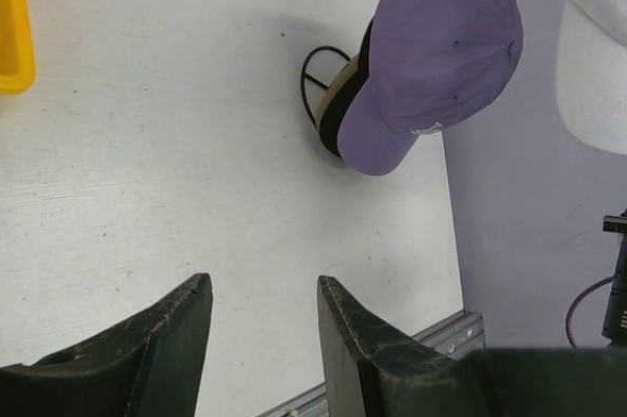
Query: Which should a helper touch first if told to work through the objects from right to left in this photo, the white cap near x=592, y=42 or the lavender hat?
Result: The white cap
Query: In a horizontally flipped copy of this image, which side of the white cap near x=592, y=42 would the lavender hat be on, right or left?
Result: Right
